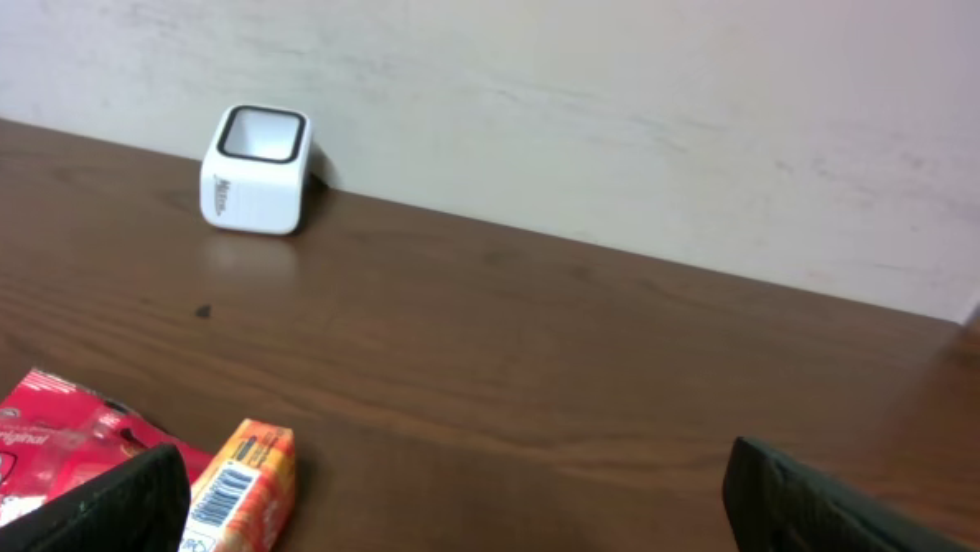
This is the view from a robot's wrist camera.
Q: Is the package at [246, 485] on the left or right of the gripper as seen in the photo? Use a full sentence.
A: In this image, the package at [246, 485] sits on the gripper's left.
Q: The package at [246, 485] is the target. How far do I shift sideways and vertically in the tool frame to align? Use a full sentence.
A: The in-plane displacement from the gripper axis to the package at [246, 485] amounts to 8.2 cm left and 8.8 cm down.
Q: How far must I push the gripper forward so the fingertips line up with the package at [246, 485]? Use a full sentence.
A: The along-axis distance from the fingertips to the package at [246, 485] works out to 9.0 cm.
